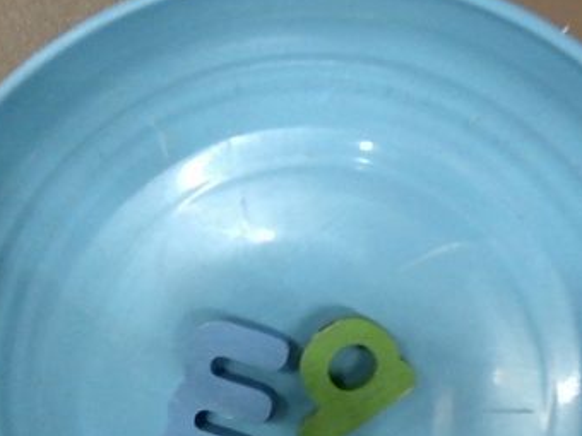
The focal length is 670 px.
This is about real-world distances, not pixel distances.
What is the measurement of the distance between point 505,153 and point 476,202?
13 mm

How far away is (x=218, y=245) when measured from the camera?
0.166m

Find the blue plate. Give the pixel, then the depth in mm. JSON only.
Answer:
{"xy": [16, 211], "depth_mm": 160}

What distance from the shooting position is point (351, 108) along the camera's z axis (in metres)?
0.161

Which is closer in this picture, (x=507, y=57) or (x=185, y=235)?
(x=507, y=57)

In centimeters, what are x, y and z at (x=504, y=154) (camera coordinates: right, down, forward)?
(5.0, -1.5, 15.7)

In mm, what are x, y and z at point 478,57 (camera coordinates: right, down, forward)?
(41, -35, 149)

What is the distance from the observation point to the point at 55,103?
154 millimetres

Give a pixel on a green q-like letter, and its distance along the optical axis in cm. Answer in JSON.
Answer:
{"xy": [353, 373], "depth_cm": 16.0}

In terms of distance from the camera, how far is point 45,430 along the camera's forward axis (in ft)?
0.546

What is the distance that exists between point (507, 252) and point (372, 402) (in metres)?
0.049

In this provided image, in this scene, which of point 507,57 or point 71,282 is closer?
point 507,57

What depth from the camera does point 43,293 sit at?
0.543ft

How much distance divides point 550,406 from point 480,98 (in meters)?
0.077

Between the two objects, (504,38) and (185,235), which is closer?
(504,38)

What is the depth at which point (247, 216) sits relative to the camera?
16.6 centimetres

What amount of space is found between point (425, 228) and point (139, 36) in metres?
0.079

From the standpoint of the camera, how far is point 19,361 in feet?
0.543

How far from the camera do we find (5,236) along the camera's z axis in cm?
16.1
